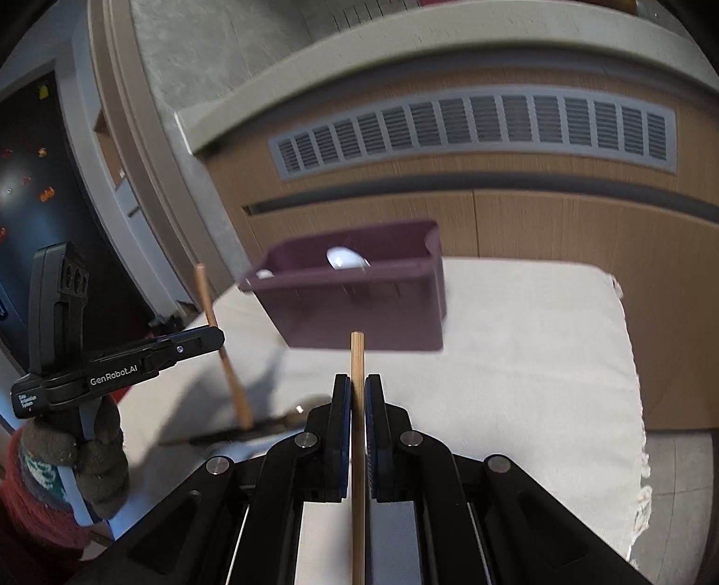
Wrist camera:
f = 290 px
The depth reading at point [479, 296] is 311mm.
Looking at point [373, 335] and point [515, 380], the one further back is point [373, 335].
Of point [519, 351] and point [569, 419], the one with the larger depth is point [519, 351].
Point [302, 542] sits 143mm from the camera.
